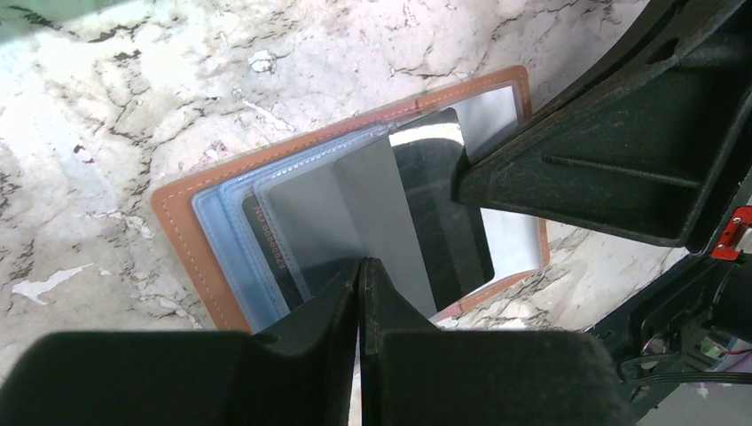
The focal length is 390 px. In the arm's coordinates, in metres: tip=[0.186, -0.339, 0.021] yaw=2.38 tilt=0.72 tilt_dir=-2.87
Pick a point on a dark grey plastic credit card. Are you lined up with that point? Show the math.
Dark grey plastic credit card: at (443, 226)
Where the gripper would land if lowered vertically: (348, 254)
Error right in the image ~ 0.041 m
Error up in the image ~ 0.009 m
Image right, in the arm's axes = (cos(yaw), sin(yaw)) = (cos(2.38), sin(2.38)) = (-0.724, 0.690)
Image up, in the arm's axes = (-sin(yaw), cos(yaw)) = (-0.690, -0.724)
Move = error right * image right + error up * image up = 0.041 * (-0.724, 0.690) + 0.009 * (-0.690, -0.724) = (-0.036, 0.022) m
New position = tip + move = (0.186, -0.339) + (-0.036, 0.022) = (0.150, -0.317) m
Length of the move = sqrt((-0.036)**2 + 0.022**2) = 0.042 m
Lined up (within 0.02 m)? 0.042 >= 0.02, so no
